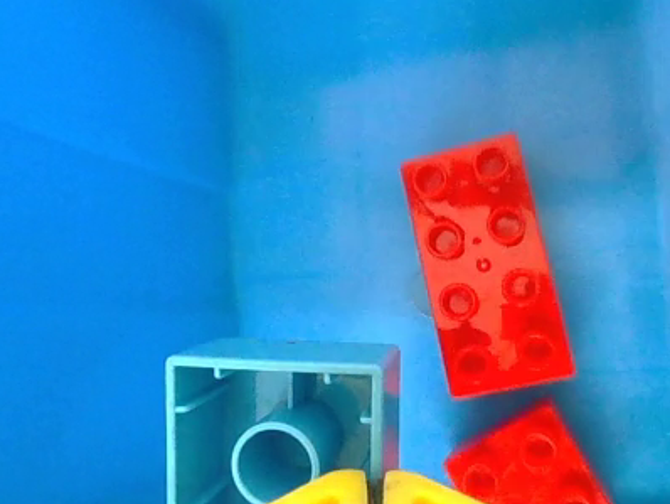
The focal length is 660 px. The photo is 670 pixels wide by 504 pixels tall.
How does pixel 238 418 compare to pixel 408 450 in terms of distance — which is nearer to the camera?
pixel 238 418

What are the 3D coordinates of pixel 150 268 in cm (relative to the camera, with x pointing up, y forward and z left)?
(-0.4, 17.2, 4.7)

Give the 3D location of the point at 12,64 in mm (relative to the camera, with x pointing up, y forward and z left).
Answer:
(37, 134, 64)

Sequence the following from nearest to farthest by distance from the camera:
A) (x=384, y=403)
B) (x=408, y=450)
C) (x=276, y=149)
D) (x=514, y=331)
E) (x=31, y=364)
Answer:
(x=384, y=403), (x=31, y=364), (x=514, y=331), (x=408, y=450), (x=276, y=149)

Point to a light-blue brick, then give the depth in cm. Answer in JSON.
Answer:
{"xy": [281, 423], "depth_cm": 10.4}

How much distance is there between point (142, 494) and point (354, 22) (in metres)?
0.144

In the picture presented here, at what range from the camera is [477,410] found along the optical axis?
0.591 feet

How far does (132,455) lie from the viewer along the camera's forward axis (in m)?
0.158

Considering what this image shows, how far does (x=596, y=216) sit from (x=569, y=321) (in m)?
0.029

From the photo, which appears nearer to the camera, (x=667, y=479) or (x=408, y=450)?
(x=667, y=479)

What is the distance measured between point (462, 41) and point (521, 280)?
75mm

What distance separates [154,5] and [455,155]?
9.2 centimetres

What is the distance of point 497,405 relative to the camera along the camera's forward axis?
0.178 m

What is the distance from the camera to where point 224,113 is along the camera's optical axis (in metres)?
0.211

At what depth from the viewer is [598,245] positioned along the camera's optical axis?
173 mm

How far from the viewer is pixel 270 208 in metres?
0.205

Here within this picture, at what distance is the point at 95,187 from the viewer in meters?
0.155

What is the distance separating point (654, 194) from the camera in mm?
169
